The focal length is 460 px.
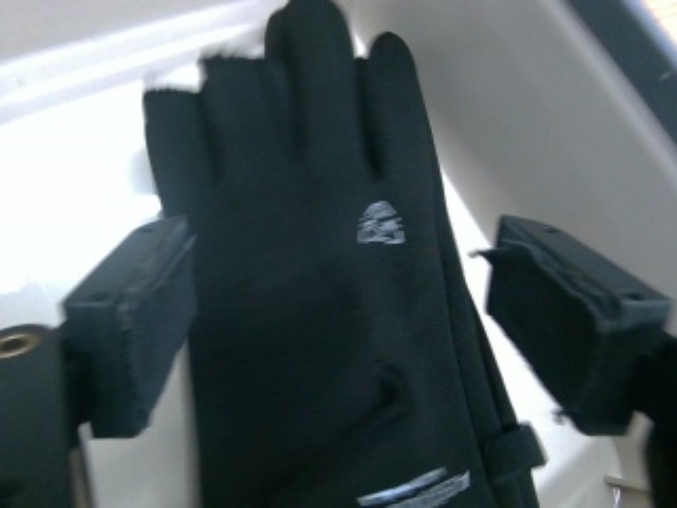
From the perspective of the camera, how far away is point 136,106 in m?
0.189

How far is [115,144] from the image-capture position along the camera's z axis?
0.598ft

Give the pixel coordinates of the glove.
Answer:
(318, 297)

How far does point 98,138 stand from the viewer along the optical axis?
181 millimetres

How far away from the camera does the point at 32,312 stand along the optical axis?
6.11 inches

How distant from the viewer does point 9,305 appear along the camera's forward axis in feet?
0.505

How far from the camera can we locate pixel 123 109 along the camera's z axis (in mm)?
187
